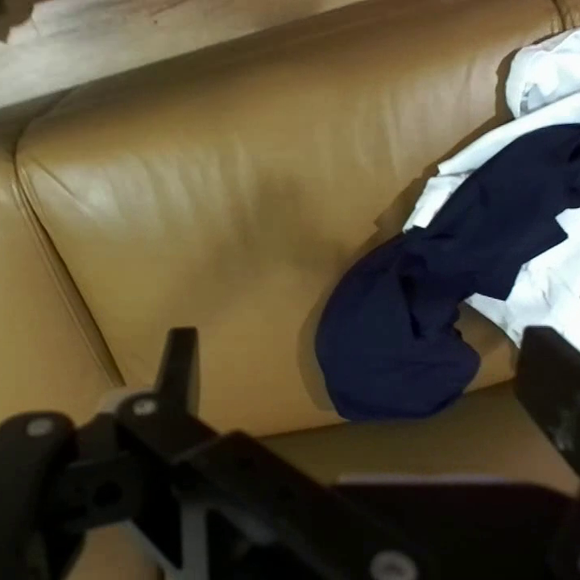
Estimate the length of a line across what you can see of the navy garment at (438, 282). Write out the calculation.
Physical size ≈ 38.5 cm
Edge pixels: (345, 417), (547, 126)
Apparent size = √((547 - 345)² + (417 - 126)²) = 354 px
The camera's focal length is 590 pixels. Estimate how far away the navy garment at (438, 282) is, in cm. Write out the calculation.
Distance from the camera = focal length × physical size / apparent size = 590 × 38.5 / 354 = 64.2 cm
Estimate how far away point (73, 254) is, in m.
0.664
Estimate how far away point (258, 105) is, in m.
0.611
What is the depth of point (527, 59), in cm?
57.2
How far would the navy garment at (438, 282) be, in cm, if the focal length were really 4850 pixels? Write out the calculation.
Distance from the camera = focal length × physical size / apparent size = 4850 × 38.5 / 354 = 527.5 cm
